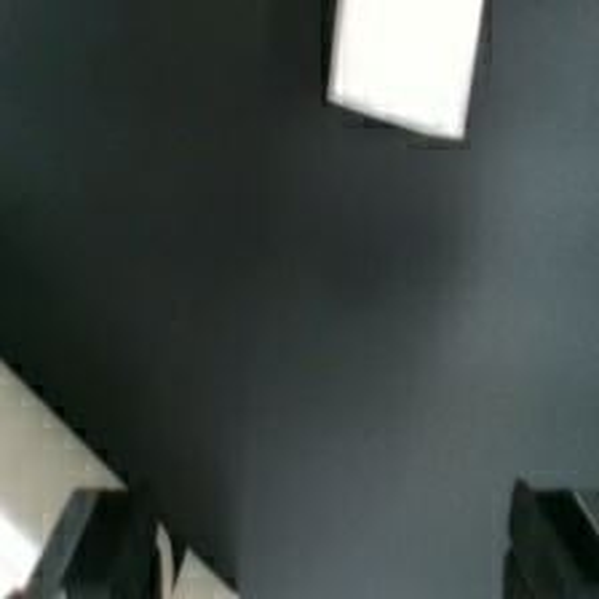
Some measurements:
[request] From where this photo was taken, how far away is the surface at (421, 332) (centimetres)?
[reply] Roughly 13.8 centimetres.
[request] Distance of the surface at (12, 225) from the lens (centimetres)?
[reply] Approximately 13.3 centimetres.
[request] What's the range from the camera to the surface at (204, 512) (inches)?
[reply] It's 5.7 inches away.
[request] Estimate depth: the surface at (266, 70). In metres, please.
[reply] It's roughly 0.127 metres from the lens.
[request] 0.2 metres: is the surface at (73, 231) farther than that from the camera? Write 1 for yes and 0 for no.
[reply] 0
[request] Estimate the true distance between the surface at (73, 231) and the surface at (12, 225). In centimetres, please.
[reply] About 1.9 centimetres, straight-line.
